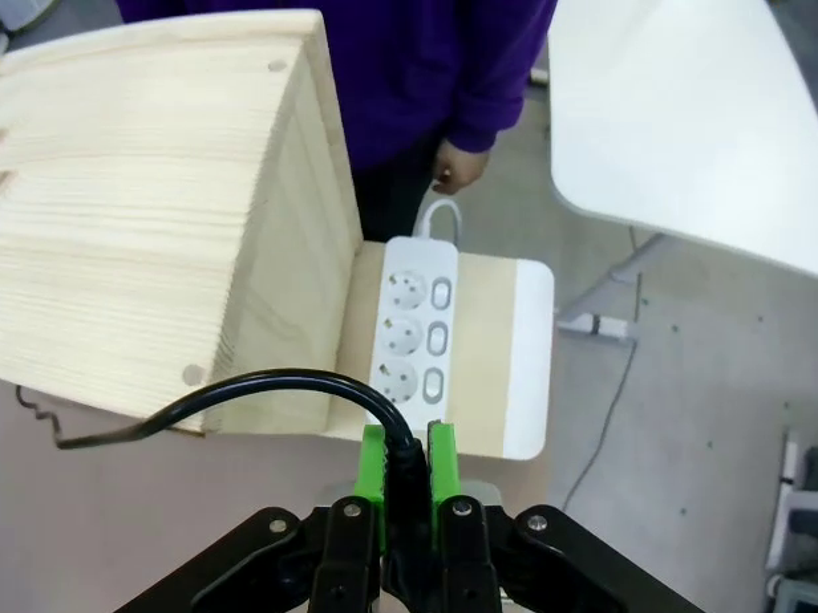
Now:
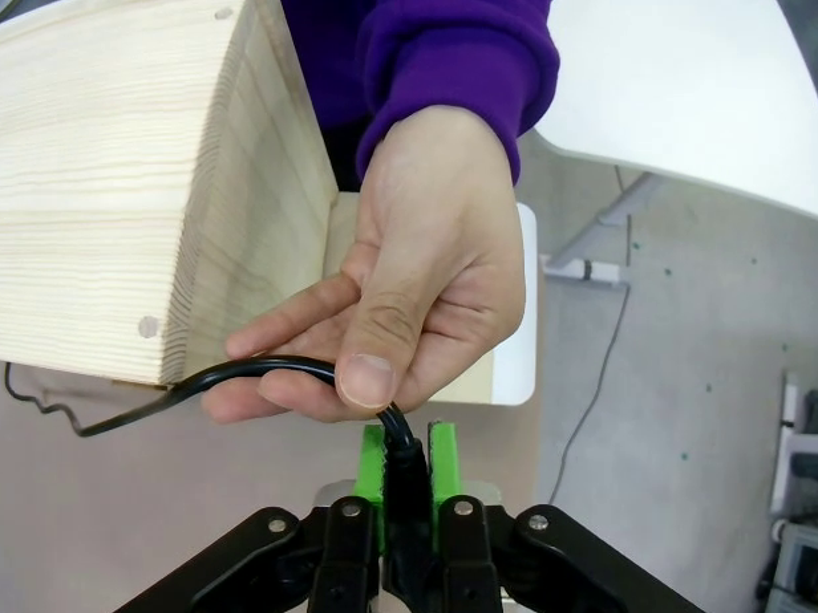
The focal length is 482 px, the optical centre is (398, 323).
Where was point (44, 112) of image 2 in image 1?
[89, 143]
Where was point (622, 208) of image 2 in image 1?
[633, 266]
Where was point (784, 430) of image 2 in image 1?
[783, 487]
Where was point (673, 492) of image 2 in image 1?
[670, 547]
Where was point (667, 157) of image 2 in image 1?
[682, 219]
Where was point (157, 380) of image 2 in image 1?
[198, 427]
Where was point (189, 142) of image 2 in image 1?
[240, 194]
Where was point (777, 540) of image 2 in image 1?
[772, 596]
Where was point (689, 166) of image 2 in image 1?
[703, 228]
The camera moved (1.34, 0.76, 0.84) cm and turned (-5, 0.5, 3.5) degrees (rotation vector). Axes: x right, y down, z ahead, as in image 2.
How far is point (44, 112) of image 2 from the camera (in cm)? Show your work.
Same point in image 1: (89, 143)
Lens distortion: too large to triangulate
Estimated depth ~ 17.1 cm
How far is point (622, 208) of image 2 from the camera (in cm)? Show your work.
Same point in image 1: (633, 266)
Lens distortion: too large to triangulate
Estimated depth ~ 90.0 cm
